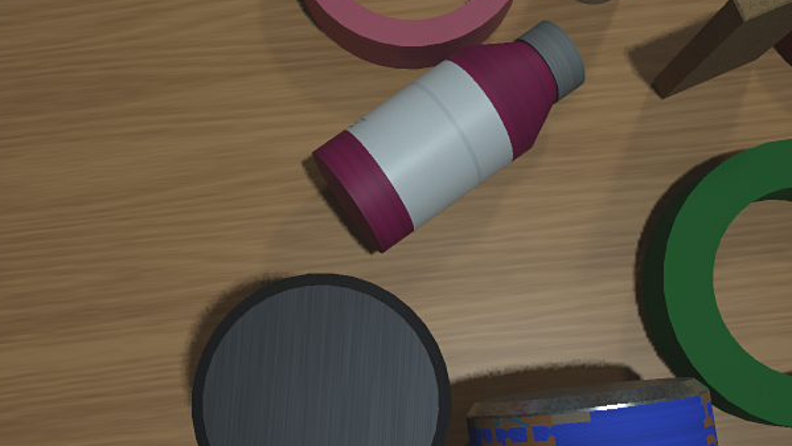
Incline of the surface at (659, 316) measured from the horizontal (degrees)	90 degrees
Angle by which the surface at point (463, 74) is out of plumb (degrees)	64 degrees
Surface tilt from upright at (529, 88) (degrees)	55 degrees
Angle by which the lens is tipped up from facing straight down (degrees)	11 degrees
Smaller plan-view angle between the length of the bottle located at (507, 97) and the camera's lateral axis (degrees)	36 degrees
